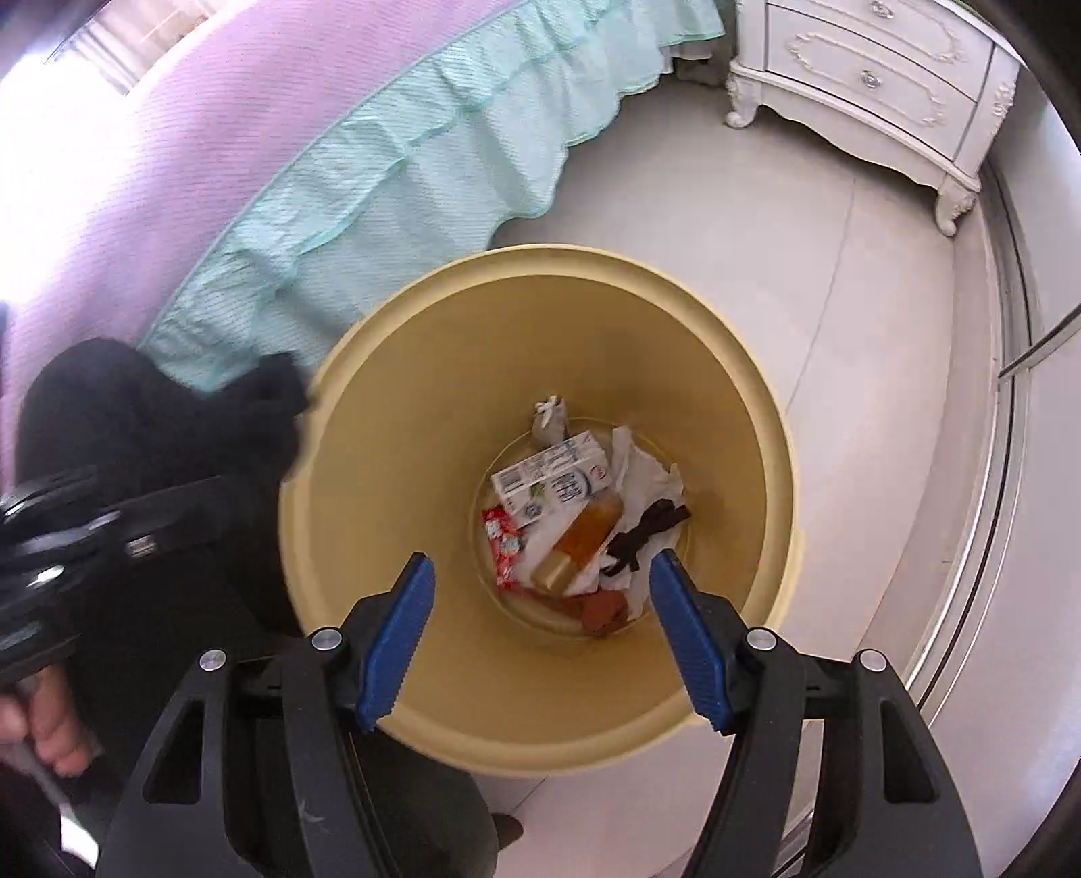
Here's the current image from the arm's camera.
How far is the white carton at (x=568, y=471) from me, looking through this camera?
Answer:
16.2 inches
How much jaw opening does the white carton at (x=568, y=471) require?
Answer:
2.2 inches
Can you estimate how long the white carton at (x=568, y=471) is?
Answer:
4.6 inches
